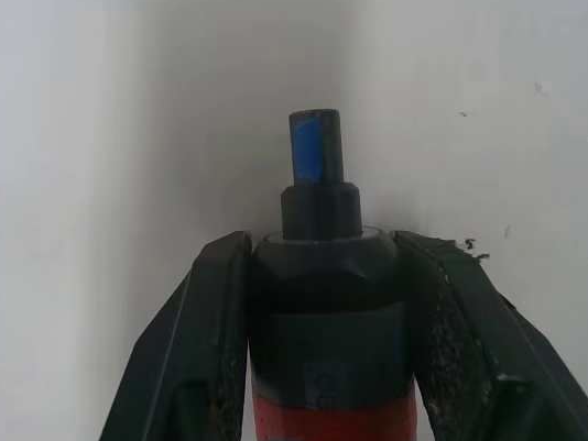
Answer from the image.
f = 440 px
[request] Where along the depth axis is the surface at (490, 242), counting from the camera? (Unit: millimeters) Roughly is fine. Number only.
[reply] 93
[request] How much distance separates the camera from the surface at (120, 206)? (Unit: millimeters) Roughly is fine. Number only.
[reply] 96
[request] At what distance from the camera does the surface at (360, 3) appear? (Unit: millimeters) Roughly is fine. Number only.
[reply] 90
[request] What's the straight distance from the surface at (71, 243) over to the surface at (490, 242)? (Unit: millimeters) Roughly is fine. Number only.
[reply] 91
